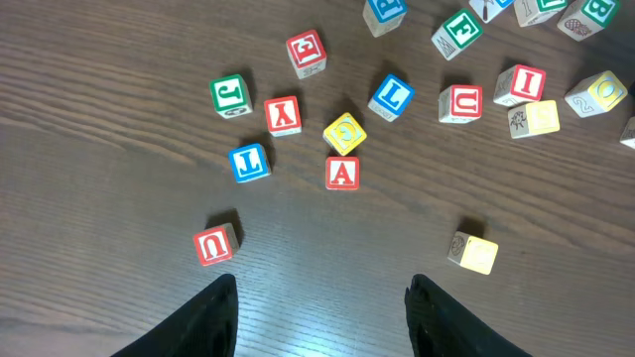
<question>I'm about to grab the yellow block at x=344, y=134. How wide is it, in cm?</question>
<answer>3.1 centimetres</answer>
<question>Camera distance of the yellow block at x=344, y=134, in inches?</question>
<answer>11.8 inches</answer>
